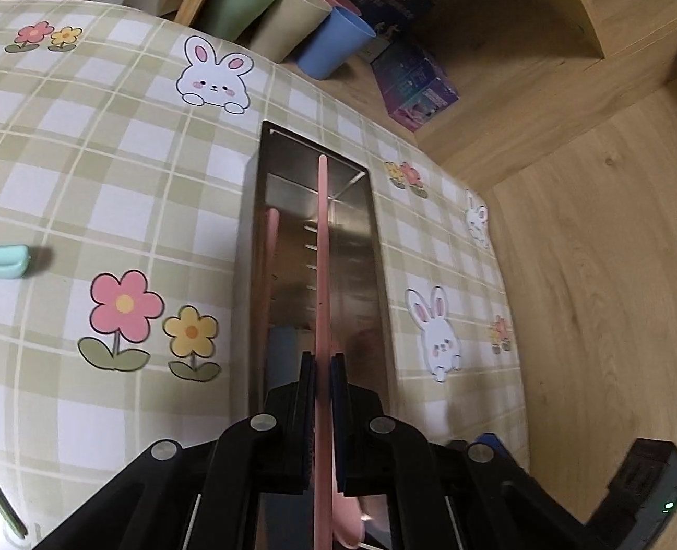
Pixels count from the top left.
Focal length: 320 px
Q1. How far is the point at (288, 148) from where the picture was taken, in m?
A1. 0.215m

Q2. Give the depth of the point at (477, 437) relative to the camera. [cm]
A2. 29.1cm

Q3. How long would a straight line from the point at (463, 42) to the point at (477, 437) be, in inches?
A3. 25.1in

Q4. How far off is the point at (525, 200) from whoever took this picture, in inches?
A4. 18.6in

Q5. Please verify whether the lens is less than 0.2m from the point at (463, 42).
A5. Nope

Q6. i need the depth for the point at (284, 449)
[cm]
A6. 7.2cm

